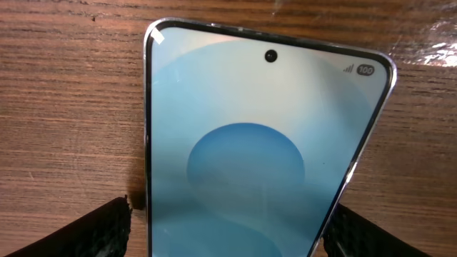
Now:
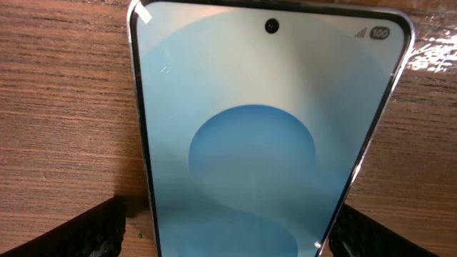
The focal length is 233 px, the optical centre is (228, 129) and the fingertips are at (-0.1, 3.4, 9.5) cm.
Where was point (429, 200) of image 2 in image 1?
[409, 195]
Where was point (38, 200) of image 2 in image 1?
[28, 200]
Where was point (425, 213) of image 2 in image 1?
[408, 208]
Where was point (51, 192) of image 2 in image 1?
[40, 191]
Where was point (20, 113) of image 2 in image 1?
[7, 116]
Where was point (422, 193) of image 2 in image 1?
[402, 188]
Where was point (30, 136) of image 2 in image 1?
[17, 138]
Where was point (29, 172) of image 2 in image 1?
[18, 172]
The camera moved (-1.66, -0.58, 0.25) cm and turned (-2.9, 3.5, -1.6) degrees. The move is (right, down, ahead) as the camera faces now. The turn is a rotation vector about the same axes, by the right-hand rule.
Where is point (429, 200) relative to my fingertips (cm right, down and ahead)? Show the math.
Same point in image 1: (409, 195)
Lens distortion: small
With the camera's turn undone = (409, 195) rotated by (2.9, -3.5, 1.6) degrees = (383, 184)
Disparity in x = 383 - 429 = -46 px
Pixels from centre = 383 - 228 = 155 px
Depth = (focal length × move right - pixels from centre × move ahead) / disparity = (233 × (-1.66) - 155 × 0.25) / (-46) = (-386.78 - 38.75) / (-46) = -425.53 / (-46) = 9.3 cm
Right of the camera = (x - centre x) × depth / focal length = (429 - 228) × 9.3 / 233 = 8.0 cm
Down from the camera = (y - centre y) × depth / focal length = (200 - 129) × 9.3 / 233 = 2.8 cm
From the fingertips = (right, down, depth) - fingertips = (8.0, 2.8, 9.3) - (-0.1, 3.4, 9.5) = (8.1, -0.6, -0.2) cm
Between the fingers? no
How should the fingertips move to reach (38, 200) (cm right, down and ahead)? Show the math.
Same point in image 1: (28, 200)
Lens distortion: small
With the camera's turn undone = (28, 200) rotated by (2.9, -3.5, 1.6) degrees = (3, 185)
Disparity in x = 3 - 38 = -35 px
Pixels from centre = 3 - 228 = -225 px
Depth = (focal length × move right - pixels from centre × move ahead) / disparity = (233 × (-1.66) - (-225) × 0.25) / (-35) = (-386.78 - (-56.25)) / (-35) = -330.53 / (-35) = 9.4 cm
Right of the camera ≈ -7.8 cm
Down from the camera ≈ 3.0 cm
From the fingertips = (right, down, depth) - fingertips = (-7.8, 3.0, 9.4) - (-0.1, 3.4, 9.5) = (-7.7, -0.4, -0.1) cm
Between the fingers? no
